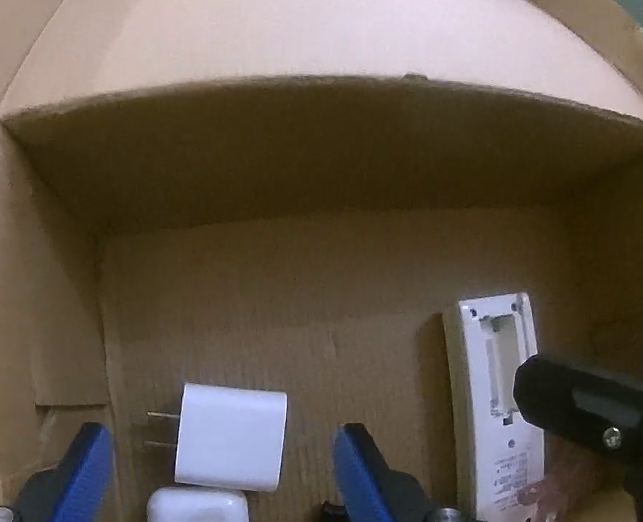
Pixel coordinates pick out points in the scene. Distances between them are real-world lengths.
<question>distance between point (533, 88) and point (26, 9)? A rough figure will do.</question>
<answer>187 mm</answer>
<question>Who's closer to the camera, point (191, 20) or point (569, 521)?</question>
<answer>Point (191, 20)</answer>
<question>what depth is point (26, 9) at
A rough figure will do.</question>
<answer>123 mm</answer>
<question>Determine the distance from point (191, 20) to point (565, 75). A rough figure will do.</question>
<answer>149 mm</answer>
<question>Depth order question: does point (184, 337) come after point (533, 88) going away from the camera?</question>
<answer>Yes</answer>
